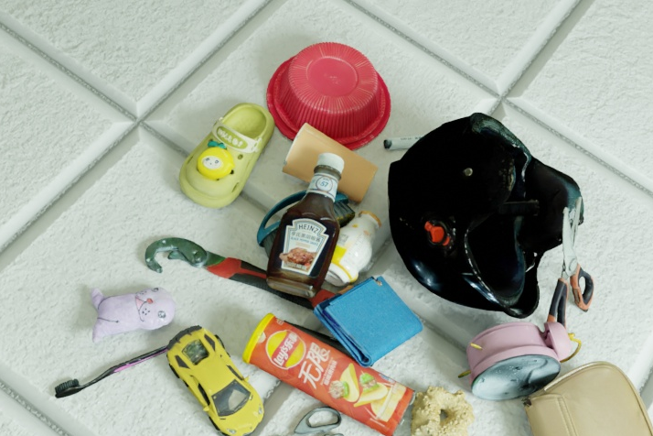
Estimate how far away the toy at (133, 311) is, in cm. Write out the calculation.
Edge pixels: (96, 315), (174, 313)
Real span across the view ~ 10.1 cm
Span in pixels = sqrt((174 - 96)**2 + (315 - 313)**2) = 78 px
Focal length ~ 840 px
Depth = focal length * real span / span in pixels = 840 * 10.1 / 78 = 108.8 cm
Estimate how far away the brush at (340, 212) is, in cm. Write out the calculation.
Edge pixels: (256, 233), (349, 200)
Real span across the view ~ 13.7 cm
Span in pixels = sqrt((349 - 256)**2 + (233 - 200)**2) = 99 px
Depth = focal length * real span / span in pixels = 840 * 13.7 / 99 = 116.2 cm
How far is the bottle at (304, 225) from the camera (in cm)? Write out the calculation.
Edge pixels: (335, 154), (287, 293)
Real span across the view ~ 19.4 cm
Span in pixels = sqrt((335 - 287)**2 + (293 - 154)**2) = 147 px
Depth = focal length * real span / span in pixels = 840 * 19.4 / 147 = 110.9 cm
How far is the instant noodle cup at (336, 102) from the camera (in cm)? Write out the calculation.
Edge pixels: (265, 95), (390, 95)
Real span across the view ~ 18.7 cm
Span in pixels = 390 - 265 = 125 px
Depth = focal length * real span / span in pixels = 840 * 18.7 / 125 = 125.7 cm
